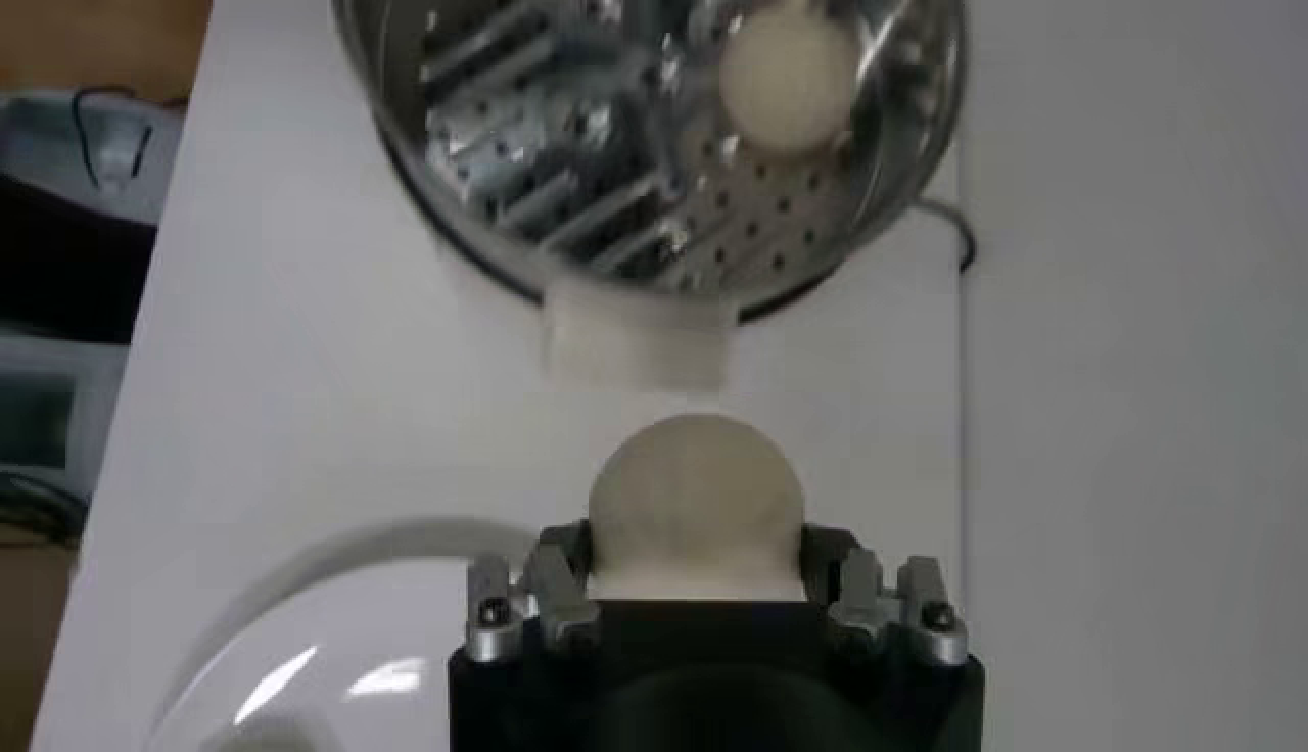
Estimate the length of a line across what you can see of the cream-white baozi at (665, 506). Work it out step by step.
True size ≈ 7.3 cm
Endpoints: (589, 506), (804, 506)
Size in the image = 804 − 589 = 215 px
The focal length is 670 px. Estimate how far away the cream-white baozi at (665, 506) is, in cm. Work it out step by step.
Distance from the camera = focal length × true size ÷ size in the image = 670 × 7.3 ÷ 215 = 22.7 cm
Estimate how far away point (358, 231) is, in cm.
47.5
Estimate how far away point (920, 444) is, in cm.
52.4
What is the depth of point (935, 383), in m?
0.535
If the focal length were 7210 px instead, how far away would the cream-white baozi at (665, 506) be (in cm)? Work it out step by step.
Distance from the camera = focal length × true size ÷ size in the image = 7210 × 7.3 ÷ 215 = 244.8 cm
